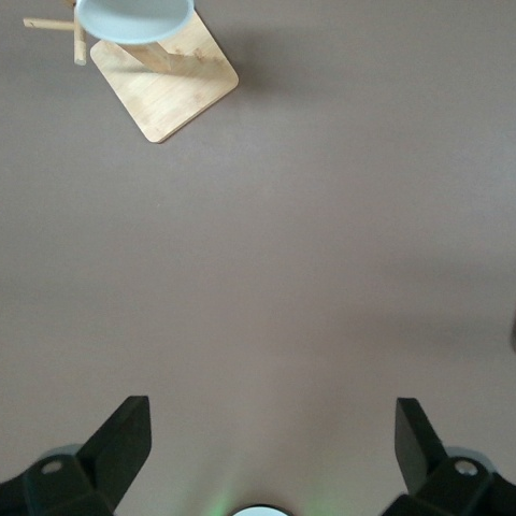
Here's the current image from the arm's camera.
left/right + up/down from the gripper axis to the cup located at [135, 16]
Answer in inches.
5.1 in to the left; 10.1 in up.
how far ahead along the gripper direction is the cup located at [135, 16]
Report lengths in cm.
21.3 cm.
